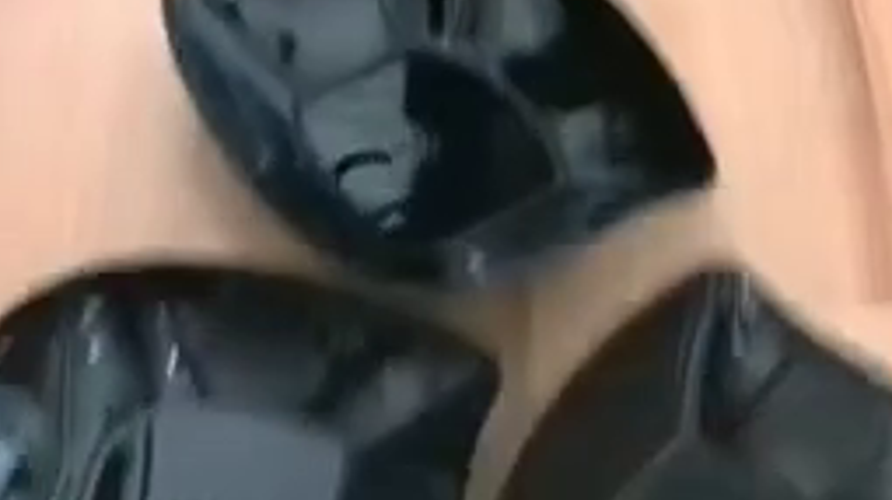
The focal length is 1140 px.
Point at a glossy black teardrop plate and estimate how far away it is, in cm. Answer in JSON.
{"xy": [432, 89], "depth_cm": 21.7}
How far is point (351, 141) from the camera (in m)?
0.213
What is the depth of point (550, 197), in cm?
21.2
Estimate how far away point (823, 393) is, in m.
0.190
